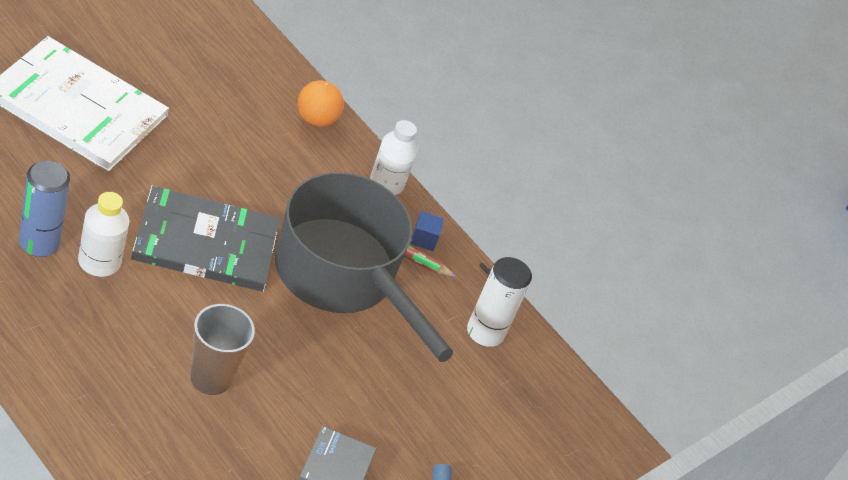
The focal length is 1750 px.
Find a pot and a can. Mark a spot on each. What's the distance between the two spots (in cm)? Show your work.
Pot: at (349, 238), depth ≈ 241.5 cm
Can: at (499, 301), depth ≈ 228.1 cm
Difference across the image ≈ 21.7 cm
Depth difference = 241.5 - 228.1 = 13.4 cm
Straight-line distance = sqrt(difference across the image^2 + depth difference^2) = sqrt(21.7^2 + 13.4^2) = 25.5 cm
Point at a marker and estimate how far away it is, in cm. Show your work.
Position in the image: (427, 262)
Opposite edges: (406, 251), (454, 275)
Size in pixels = sqrt((454 - 406)^2 + (275 - 251)^2) = 54 px
Physical size ≈ 7.4 cm
Distance = focal length * physical size / size in pixels = 1750 * 7.4 / 54 = 239.8 cm
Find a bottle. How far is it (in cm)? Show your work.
Position in the image: (396, 157)
Opposite edges: (379, 149), (413, 162)
Size in pixels = sqrt((413 - 379)^2 + (162 - 149)^2) = 36 px
Physical size ≈ 5.2 cm
Distance = focal length * physical size / size in pixels = 1750 * 5.2 / 36 = 252.8 cm
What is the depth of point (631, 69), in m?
4.189
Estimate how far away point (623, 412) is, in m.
2.341
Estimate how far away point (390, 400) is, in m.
2.255
